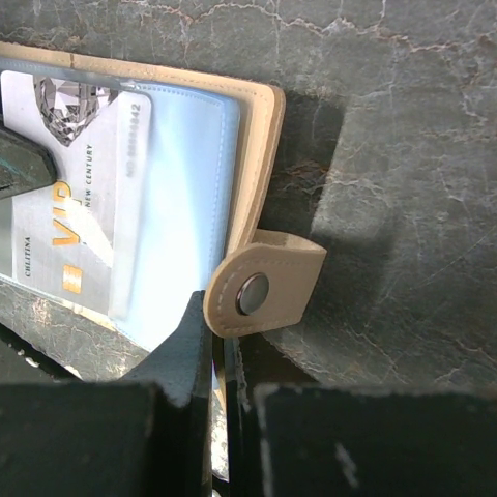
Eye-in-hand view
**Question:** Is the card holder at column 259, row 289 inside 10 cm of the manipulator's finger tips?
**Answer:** Yes

